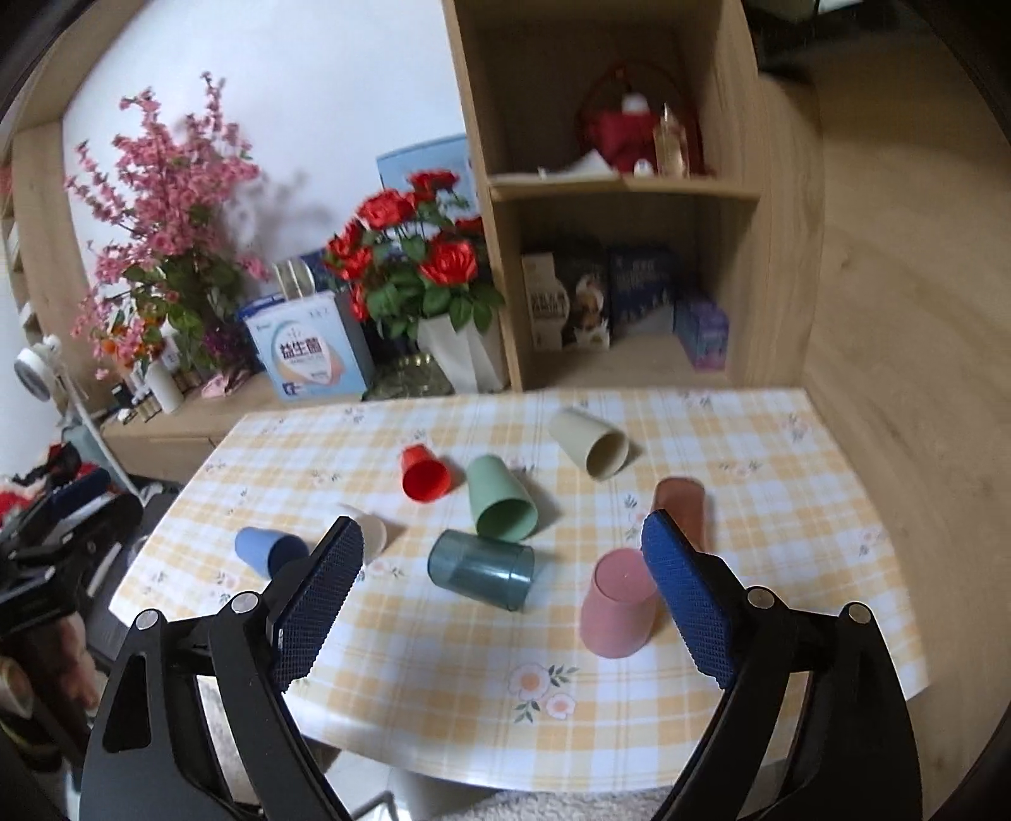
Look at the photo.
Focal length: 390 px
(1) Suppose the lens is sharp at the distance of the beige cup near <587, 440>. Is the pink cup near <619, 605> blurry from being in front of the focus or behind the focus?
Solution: in front of the focus
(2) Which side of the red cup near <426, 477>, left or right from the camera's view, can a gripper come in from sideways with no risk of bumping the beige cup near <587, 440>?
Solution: left
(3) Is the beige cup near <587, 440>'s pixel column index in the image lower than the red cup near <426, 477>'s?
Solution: no
